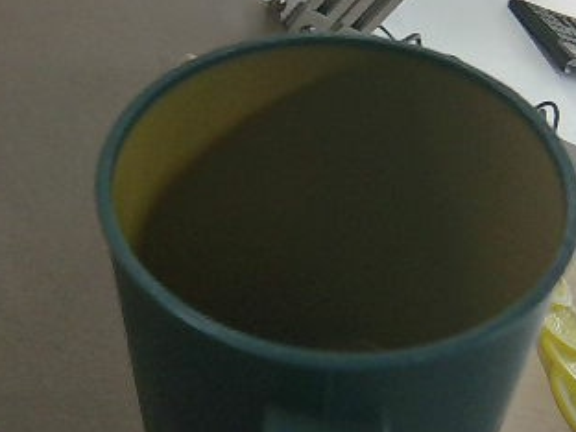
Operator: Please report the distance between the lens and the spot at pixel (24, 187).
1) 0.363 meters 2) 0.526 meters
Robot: 1)
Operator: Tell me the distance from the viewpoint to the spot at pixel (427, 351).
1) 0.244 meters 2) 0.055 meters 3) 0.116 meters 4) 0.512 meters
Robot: 3)
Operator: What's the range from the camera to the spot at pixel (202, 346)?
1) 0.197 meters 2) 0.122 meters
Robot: 2)
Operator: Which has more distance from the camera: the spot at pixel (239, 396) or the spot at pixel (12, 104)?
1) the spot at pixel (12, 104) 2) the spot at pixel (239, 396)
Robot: 1)
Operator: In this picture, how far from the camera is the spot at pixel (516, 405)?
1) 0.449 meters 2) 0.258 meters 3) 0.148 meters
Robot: 1)
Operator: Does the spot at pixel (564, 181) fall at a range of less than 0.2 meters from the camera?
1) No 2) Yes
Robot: 2)
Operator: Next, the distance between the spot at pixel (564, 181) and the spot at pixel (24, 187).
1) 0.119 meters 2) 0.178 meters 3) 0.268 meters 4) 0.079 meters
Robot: 3)
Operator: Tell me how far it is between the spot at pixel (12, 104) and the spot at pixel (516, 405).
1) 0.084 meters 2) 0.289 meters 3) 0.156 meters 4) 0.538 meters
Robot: 2)
